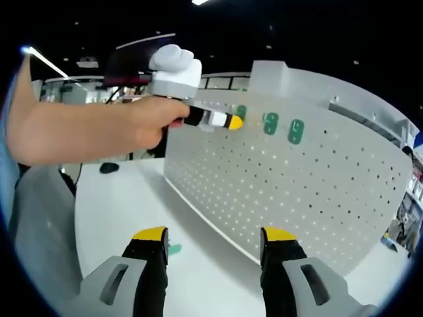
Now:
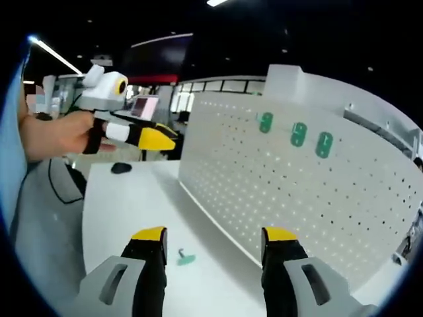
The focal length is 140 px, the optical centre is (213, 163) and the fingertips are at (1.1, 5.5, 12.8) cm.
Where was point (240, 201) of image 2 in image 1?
[228, 195]
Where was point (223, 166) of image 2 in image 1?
[209, 161]
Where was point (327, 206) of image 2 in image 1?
[315, 196]
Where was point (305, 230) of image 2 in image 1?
[293, 221]
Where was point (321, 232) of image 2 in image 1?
[310, 222]
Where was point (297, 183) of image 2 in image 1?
[284, 175]
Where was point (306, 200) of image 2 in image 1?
[293, 191]
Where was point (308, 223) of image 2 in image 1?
[297, 214]
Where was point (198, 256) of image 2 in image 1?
[184, 246]
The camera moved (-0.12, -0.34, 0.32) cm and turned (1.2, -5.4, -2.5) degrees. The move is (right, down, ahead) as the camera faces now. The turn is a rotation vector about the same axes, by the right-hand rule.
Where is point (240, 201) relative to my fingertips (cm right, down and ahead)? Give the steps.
Match in image 1: (228, 195)
Lens distortion: small
Without the rotation = (228, 195) rotated by (-1.2, 5.4, 2.5) degrees = (240, 200)
Shift in y = 200 - 201 = -1 px, too small to triangulate
Estimated depth ≈ 32.6 cm
Right of the camera ≈ 6.5 cm
Down from the camera ≈ 9.0 cm
Offset = (right, down, depth) - fingertips = (6.5, 9.0, 32.6) - (1.1, 5.5, 12.8) = (5.4, 3.5, 19.8) cm
Between the fingers? no
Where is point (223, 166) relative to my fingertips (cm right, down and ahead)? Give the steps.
Match in image 1: (209, 161)
Lens distortion: small
Without the rotation = (209, 161) rotated by (-1.2, 5.4, 2.5) degrees = (222, 164)
Shift in y = 164 - 166 = -2 px, too small to triangulate
Estimated depth ≈ 37.0 cm
Right of the camera ≈ 2.4 cm
Down from the camera ≈ 0.6 cm
Offset = (right, down, depth) - fingertips = (2.4, 0.6, 37.0) - (1.1, 5.5, 12.8) = (1.3, -4.9, 24.2) cm
Between the fingers? no
